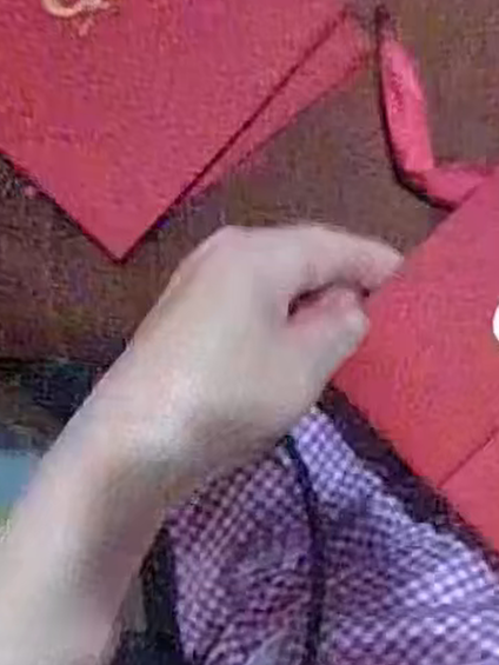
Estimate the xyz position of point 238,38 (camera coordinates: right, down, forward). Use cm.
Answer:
(-0.3, -11.7, 39.4)

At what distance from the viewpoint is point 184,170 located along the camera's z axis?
38.5cm

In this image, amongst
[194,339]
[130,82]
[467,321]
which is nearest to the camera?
[194,339]

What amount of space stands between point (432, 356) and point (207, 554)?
14.6 centimetres

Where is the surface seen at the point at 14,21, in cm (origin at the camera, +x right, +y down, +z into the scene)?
(-9.5, -12.6, 41.6)

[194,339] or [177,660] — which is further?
[177,660]

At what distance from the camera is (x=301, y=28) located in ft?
1.287

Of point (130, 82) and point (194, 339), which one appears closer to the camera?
point (194, 339)

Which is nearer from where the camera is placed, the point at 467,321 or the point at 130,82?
the point at 467,321

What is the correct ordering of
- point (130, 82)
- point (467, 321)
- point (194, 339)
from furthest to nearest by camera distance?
point (130, 82)
point (467, 321)
point (194, 339)

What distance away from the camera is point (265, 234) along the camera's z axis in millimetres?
302

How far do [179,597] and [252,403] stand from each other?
0.160 meters

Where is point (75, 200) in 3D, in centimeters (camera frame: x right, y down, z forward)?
(-6.9, -5.2, 39.2)

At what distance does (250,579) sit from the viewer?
15.68 inches

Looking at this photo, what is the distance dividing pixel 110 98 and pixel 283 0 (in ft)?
0.266

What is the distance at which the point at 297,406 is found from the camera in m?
0.299

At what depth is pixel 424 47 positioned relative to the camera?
38.4 centimetres

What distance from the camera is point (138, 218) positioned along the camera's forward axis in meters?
0.384

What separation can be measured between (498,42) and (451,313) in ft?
0.391

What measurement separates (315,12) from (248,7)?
27mm

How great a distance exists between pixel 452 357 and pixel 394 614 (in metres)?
0.103

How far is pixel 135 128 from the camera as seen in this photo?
39.2cm

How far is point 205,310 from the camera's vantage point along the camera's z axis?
284 millimetres
